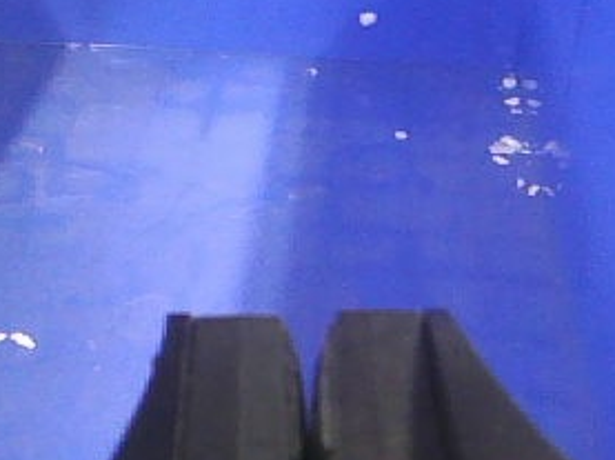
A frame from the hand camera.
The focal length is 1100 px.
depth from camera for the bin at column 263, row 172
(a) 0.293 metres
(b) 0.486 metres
b
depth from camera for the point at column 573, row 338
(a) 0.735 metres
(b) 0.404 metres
b
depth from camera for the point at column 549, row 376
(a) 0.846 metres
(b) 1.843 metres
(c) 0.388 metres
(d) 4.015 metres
c
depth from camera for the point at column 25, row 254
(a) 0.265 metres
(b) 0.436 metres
b
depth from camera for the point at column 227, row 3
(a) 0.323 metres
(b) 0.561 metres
b
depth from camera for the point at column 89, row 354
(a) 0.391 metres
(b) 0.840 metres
a
